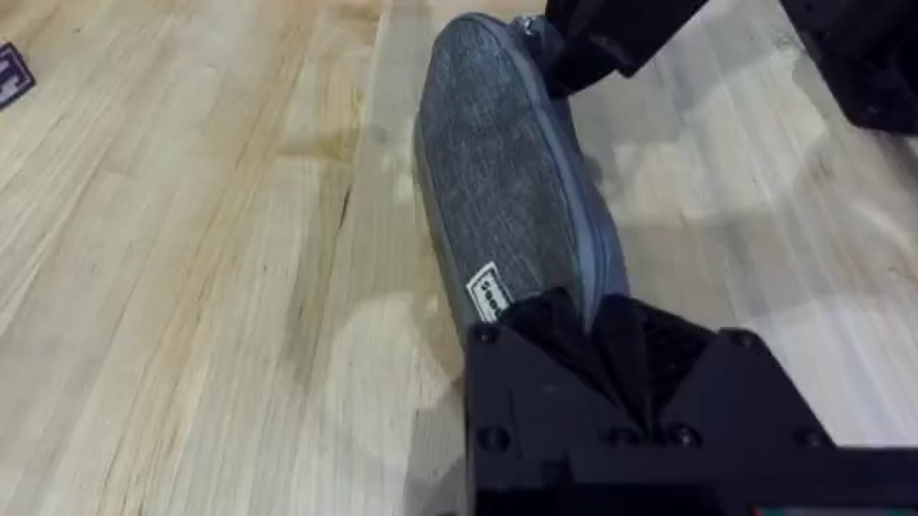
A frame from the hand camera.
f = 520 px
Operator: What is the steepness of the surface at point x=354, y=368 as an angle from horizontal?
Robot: About 0°
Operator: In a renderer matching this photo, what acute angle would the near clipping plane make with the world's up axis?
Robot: About 55°
